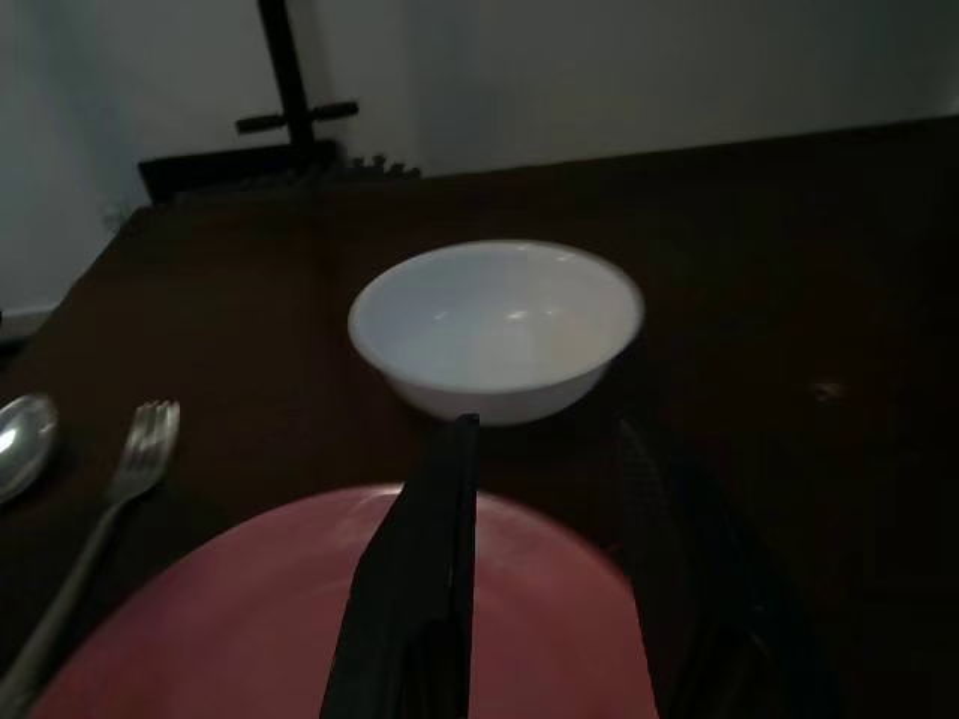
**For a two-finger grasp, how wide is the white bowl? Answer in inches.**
about 6.2 in

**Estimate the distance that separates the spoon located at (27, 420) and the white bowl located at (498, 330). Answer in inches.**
about 10.7 in

